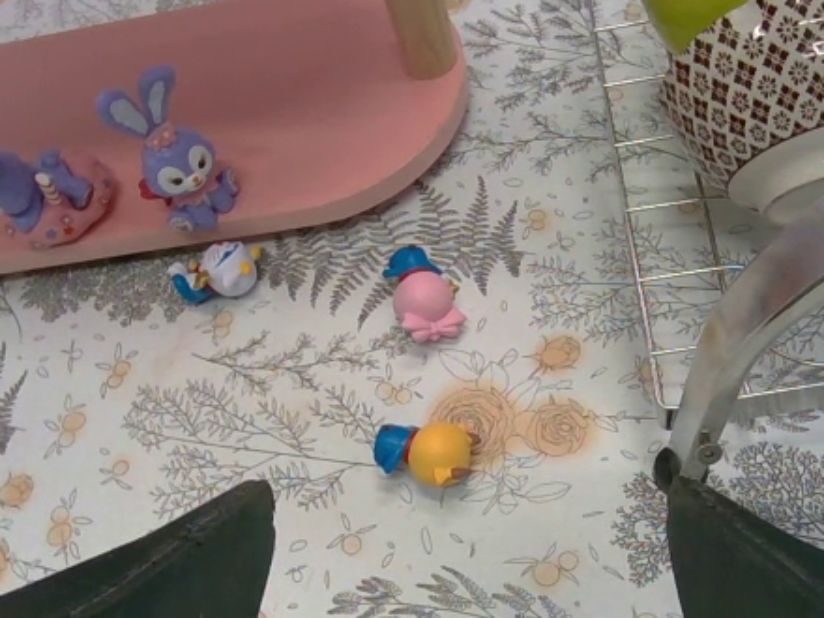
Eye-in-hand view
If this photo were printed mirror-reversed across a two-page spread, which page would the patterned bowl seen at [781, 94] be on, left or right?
left
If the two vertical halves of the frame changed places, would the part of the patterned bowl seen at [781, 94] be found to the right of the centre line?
no
